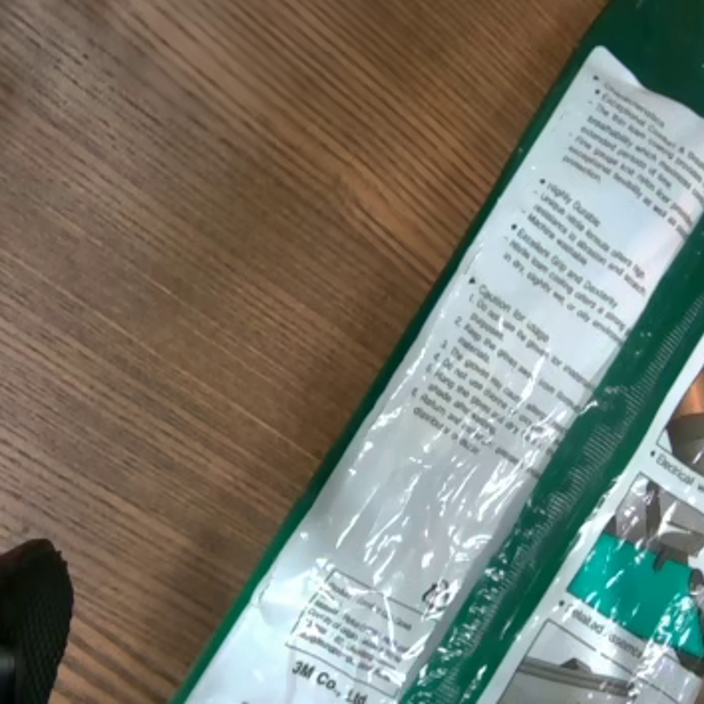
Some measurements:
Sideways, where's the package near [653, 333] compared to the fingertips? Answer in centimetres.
right: 6.9 centimetres
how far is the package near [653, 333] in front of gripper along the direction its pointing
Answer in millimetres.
92 millimetres
